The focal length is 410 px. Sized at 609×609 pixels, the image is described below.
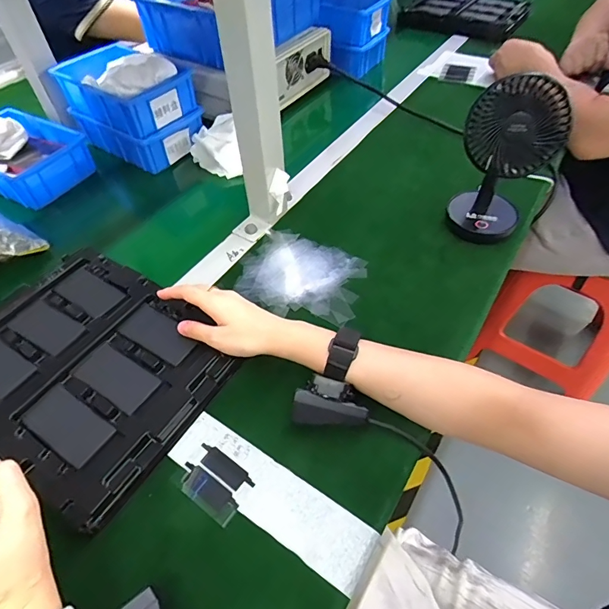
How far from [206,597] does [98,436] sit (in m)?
0.165

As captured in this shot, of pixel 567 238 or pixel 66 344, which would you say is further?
pixel 567 238

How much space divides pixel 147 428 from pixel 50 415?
0.100m

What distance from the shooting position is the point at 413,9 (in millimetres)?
1553

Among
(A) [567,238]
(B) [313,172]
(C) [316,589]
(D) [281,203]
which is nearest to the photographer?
(C) [316,589]

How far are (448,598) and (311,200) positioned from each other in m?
0.547

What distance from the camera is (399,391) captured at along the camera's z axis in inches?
14.94

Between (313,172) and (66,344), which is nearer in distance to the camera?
(66,344)

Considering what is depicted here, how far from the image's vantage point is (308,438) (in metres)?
0.388

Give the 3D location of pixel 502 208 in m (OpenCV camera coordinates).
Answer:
(0.283, -0.137, 0.587)

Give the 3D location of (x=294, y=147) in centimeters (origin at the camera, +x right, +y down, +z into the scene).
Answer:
(-2.6, -39.0, 102.1)

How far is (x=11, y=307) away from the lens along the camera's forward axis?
483 mm

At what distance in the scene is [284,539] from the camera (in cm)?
34.2

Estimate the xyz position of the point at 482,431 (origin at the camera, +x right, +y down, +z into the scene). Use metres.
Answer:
(0.155, 0.111, 0.359)

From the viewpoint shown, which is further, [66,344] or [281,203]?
[281,203]

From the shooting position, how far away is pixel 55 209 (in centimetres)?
66.3

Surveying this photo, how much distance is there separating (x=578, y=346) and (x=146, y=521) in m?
1.848

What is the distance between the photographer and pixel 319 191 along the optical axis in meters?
0.637

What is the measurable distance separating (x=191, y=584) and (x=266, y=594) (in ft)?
0.192

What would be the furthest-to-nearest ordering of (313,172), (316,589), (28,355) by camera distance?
1. (313,172)
2. (28,355)
3. (316,589)

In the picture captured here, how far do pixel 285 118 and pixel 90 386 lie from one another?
77.1 cm

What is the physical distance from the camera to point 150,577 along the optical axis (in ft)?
1.050

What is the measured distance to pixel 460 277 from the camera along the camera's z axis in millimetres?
531
